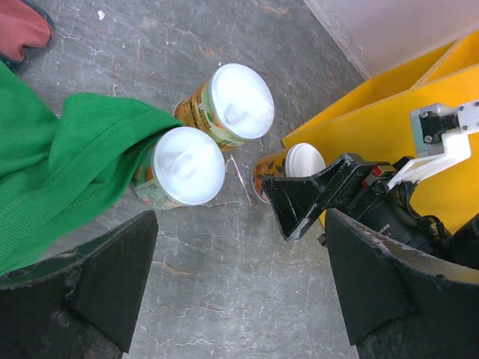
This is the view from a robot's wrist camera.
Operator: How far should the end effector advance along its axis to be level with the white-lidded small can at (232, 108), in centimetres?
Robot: 14 cm
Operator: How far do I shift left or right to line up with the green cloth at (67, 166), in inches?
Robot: left by 5 in
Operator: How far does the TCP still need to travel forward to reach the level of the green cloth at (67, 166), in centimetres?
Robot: 7 cm
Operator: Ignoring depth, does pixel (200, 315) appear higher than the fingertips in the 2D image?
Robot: no
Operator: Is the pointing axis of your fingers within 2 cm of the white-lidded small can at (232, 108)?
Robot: no
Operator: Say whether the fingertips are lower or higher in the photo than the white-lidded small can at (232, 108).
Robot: lower
